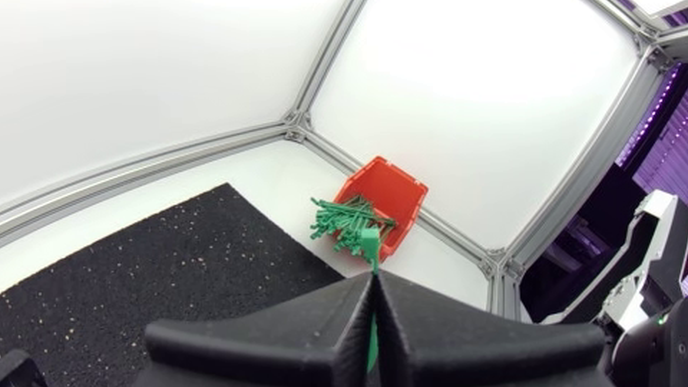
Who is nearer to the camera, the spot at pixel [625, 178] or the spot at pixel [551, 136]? the spot at pixel [551, 136]
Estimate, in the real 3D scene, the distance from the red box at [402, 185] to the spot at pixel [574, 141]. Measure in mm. 450 millimetres
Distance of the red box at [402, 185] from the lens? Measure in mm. 737 millimetres
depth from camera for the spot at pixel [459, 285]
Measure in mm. 695 millimetres
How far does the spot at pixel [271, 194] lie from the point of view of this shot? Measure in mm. 665 millimetres
